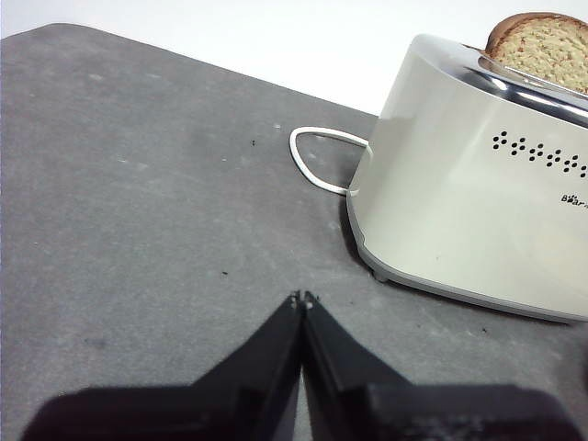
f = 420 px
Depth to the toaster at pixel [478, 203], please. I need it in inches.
It's roughly 11.8 in from the lens.

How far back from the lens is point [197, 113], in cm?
Estimated at 54.1 cm.

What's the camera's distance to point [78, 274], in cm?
I'd say 27.1 cm.

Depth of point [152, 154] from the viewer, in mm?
421 mm.

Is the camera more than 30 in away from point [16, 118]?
Nope.

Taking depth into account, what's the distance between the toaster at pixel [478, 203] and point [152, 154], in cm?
30.6 cm or so.

